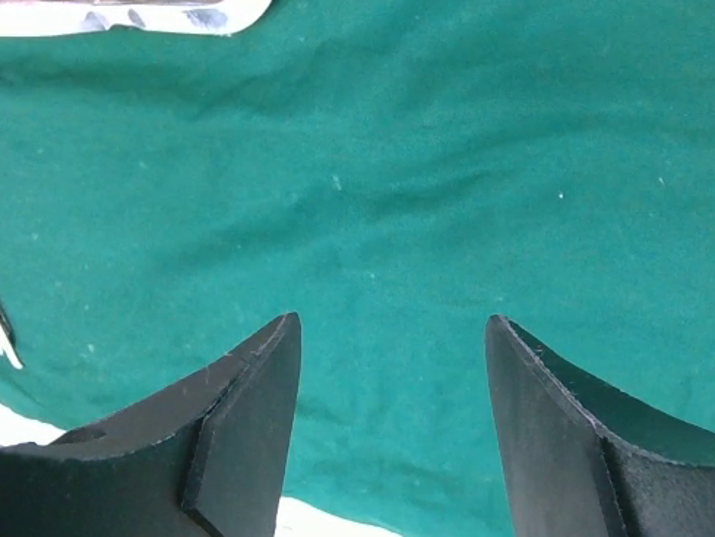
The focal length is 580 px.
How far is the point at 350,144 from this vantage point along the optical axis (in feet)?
0.778

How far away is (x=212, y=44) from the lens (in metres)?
0.235

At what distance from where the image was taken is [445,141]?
0.220 meters

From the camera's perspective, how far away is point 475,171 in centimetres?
22.2

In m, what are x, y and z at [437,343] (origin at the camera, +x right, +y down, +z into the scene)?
(0.039, 0.036, 0.280)

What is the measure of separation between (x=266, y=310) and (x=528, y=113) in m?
0.178

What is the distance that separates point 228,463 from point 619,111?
0.552 ft

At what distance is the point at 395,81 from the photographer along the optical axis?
0.701ft

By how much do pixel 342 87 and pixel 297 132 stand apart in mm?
31

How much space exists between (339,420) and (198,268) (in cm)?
12.0

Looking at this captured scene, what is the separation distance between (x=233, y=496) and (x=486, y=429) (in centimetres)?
23.1

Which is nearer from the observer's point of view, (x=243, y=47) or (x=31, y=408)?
(x=243, y=47)

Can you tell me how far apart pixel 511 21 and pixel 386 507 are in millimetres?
295

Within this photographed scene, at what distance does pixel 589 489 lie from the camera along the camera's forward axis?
0.069 m

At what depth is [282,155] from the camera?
0.256m

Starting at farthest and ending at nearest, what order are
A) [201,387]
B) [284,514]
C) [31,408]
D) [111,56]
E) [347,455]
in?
1. [31,408]
2. [284,514]
3. [347,455]
4. [111,56]
5. [201,387]

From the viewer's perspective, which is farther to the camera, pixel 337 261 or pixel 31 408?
pixel 31 408

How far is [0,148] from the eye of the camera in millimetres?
333

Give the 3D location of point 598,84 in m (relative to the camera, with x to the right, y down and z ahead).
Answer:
(0.081, -0.062, 0.186)

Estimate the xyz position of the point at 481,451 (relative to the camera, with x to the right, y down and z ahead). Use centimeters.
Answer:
(6.7, 9.9, 30.9)

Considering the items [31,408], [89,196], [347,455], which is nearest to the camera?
[89,196]

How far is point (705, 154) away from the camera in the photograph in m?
0.183
